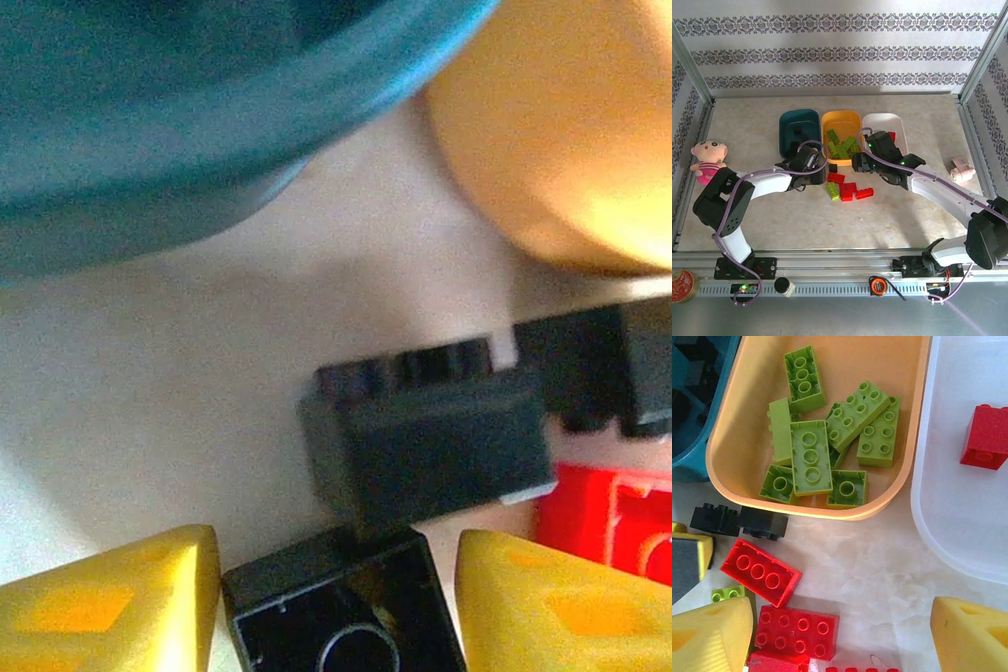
[request] How far is the small black studded brick at (345, 641) from the fingertips, broken down into sideways, up-down and forward-back, in mm? Answer in a sentence.
[reply] The small black studded brick at (345, 641) is 1 millimeter right, 8 millimeters down and 10 millimeters back.
